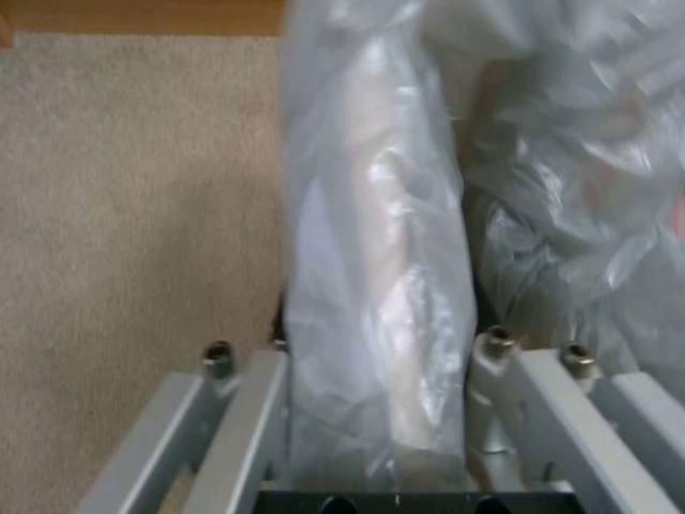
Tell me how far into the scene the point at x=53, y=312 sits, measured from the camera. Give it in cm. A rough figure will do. 28
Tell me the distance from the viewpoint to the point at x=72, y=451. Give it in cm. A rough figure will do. 26
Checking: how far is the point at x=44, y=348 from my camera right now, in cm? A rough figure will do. 28
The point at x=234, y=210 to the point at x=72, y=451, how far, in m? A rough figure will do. 0.20
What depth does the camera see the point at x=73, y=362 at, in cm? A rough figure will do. 28
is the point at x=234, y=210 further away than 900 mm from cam no
